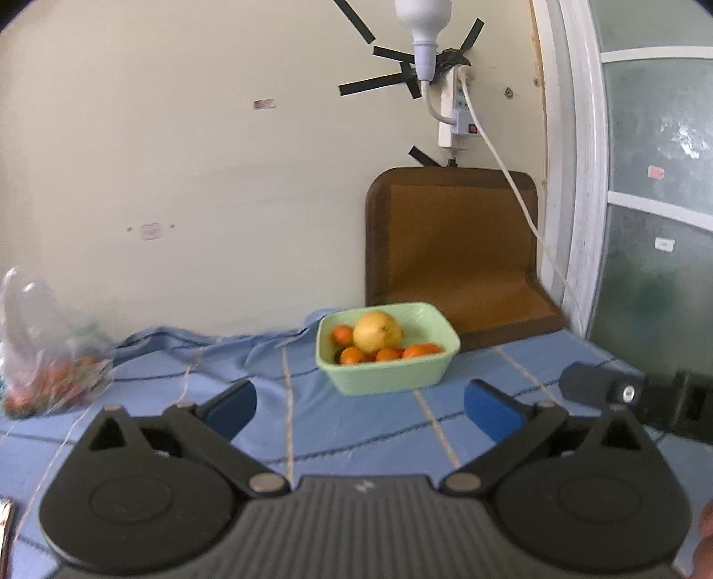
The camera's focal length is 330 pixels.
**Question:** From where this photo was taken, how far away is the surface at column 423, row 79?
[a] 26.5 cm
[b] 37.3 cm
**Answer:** b

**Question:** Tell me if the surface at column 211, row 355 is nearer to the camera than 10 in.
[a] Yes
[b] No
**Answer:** b

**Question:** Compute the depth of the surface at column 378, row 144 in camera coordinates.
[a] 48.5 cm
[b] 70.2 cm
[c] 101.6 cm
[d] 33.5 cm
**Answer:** a

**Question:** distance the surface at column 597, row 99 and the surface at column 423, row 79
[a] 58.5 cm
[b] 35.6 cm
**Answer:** b

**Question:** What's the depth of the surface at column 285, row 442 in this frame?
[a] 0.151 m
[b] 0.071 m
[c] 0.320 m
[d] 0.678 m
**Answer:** c

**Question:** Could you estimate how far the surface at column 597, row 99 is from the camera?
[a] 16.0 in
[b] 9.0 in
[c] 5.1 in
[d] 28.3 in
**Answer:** a

